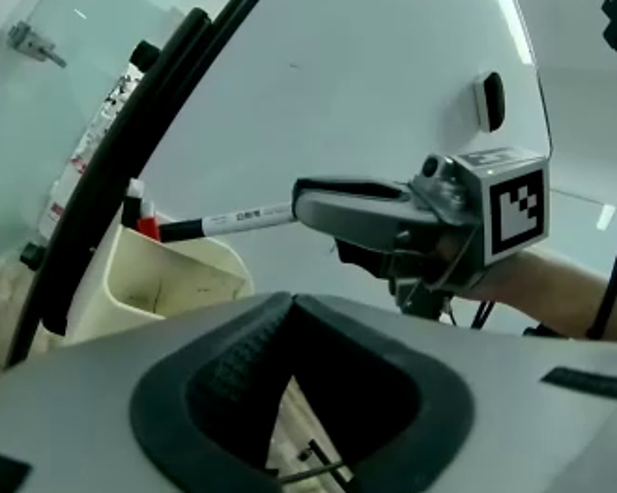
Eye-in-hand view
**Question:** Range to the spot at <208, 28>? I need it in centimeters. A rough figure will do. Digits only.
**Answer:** 17

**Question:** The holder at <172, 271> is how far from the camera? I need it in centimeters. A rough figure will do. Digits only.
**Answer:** 21

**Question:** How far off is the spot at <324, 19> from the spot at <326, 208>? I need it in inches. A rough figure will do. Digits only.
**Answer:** 8

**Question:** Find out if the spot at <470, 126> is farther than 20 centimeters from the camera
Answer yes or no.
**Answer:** Yes

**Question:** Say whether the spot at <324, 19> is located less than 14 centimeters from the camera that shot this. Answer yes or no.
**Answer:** No

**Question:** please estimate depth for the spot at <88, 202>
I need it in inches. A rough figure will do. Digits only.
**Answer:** 7

